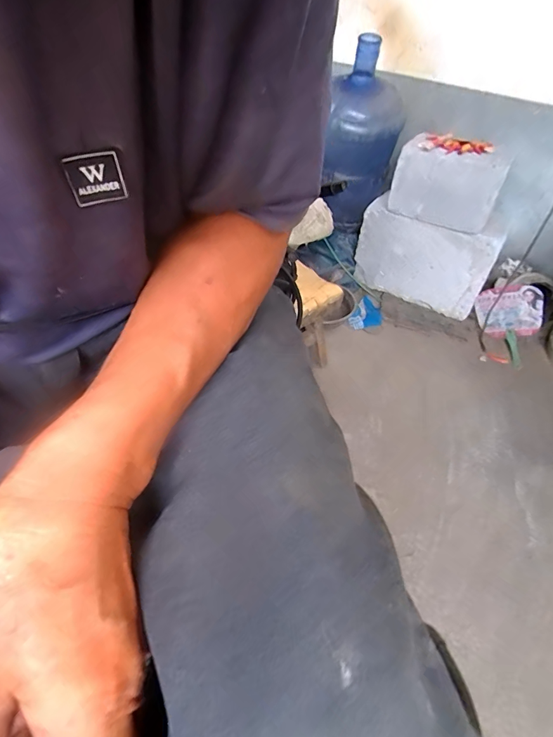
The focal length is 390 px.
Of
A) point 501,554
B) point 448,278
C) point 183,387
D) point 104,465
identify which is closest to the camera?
point 104,465

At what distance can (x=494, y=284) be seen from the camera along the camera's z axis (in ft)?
3.795

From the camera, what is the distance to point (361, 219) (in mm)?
1078

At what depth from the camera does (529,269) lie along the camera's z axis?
3.504 ft

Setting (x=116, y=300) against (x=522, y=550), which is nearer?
(x=116, y=300)

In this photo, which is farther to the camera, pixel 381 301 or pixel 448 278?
pixel 381 301

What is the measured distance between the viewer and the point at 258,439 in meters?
0.185

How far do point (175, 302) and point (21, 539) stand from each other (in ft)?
0.421

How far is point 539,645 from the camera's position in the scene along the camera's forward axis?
1.805 feet

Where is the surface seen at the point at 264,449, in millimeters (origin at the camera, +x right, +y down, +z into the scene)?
(-5, 38, 180)

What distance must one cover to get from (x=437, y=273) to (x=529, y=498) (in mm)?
580

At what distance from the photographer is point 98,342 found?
285 millimetres

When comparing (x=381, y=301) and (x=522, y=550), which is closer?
(x=522, y=550)

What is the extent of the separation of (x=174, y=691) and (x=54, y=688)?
38mm

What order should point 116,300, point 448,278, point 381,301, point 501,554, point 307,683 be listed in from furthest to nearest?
point 381,301, point 448,278, point 501,554, point 116,300, point 307,683

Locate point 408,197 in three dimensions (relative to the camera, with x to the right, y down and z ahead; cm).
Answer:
(32.4, -41.9, 94.5)

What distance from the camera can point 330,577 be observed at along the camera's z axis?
0.467 feet

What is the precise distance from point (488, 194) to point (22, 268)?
901 millimetres

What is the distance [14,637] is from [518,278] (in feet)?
4.147

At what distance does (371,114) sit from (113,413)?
1.017 meters

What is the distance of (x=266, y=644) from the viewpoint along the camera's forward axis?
0.130m

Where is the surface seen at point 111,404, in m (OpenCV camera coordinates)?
(-0.073, 0.016, 0.170)

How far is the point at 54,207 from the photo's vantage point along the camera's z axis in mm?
159
